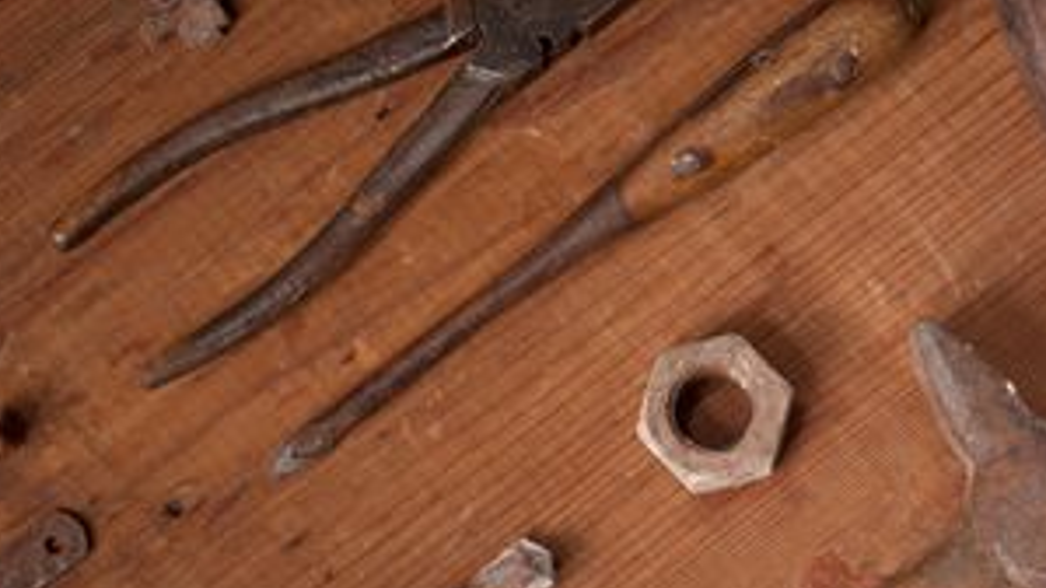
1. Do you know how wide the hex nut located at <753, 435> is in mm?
36
